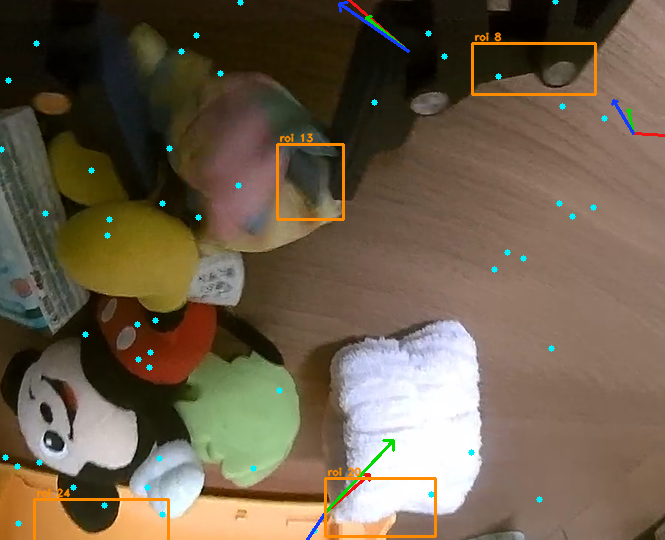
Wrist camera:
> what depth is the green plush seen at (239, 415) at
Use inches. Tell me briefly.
Approximately 6.3 inches.
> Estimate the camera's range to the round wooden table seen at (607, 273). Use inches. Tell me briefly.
Approximately 7.0 inches.
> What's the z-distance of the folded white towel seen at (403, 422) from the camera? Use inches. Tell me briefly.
Close to 5.7 inches.
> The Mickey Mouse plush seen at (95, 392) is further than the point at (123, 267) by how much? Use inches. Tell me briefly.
About 1.5 inches further away.
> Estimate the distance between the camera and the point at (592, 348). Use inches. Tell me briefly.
8.1 inches or so.
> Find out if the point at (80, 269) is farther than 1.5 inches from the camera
Yes
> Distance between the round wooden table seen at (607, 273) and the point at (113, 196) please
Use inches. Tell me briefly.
Close to 7.7 inches.
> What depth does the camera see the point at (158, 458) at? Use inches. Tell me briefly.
About 4.8 inches.
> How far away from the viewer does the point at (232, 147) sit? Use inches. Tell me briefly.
Depth: 3.8 inches.
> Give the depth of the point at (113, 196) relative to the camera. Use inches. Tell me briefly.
Roughly 4.5 inches.
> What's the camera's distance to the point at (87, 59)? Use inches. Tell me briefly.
About 2.5 inches.
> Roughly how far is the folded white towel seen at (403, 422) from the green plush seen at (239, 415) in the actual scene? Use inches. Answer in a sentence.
My estimate is 2.4 inches.
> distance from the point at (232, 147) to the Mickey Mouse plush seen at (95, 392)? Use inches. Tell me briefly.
3.9 inches or so.
